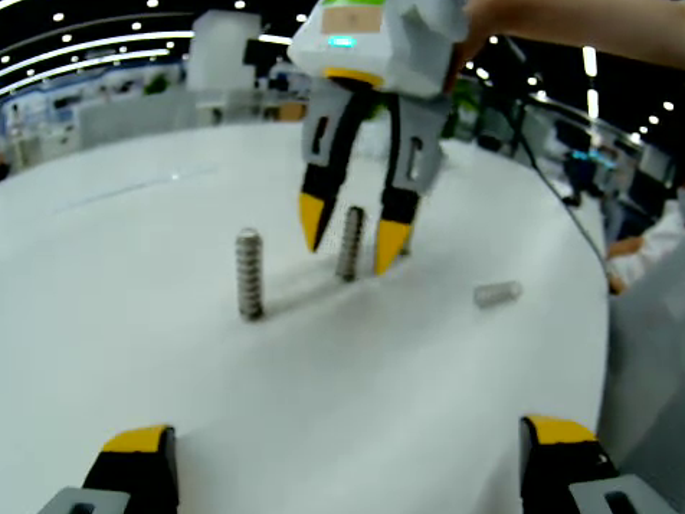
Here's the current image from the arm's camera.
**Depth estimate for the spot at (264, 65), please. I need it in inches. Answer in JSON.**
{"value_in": 123.9}

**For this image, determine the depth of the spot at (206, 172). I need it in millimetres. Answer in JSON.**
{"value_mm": 454}

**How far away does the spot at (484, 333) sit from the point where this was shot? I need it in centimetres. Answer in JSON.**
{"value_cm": 20.2}

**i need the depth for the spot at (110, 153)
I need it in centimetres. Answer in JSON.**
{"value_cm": 60.6}

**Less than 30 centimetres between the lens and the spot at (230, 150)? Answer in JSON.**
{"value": false}

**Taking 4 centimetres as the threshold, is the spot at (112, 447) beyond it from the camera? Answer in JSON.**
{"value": true}

